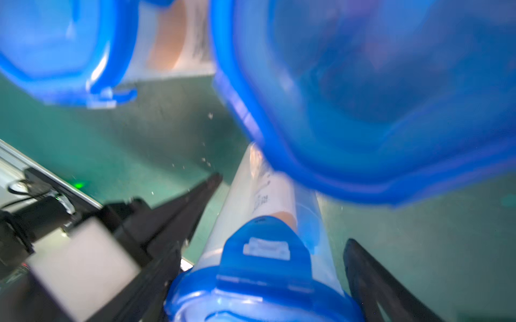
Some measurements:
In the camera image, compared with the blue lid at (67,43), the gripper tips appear lower.
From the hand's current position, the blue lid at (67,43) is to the left.
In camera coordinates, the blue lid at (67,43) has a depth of 6.6 cm.
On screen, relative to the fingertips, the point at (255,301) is lower.
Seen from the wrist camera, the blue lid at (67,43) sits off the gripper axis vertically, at 9.1 cm up.
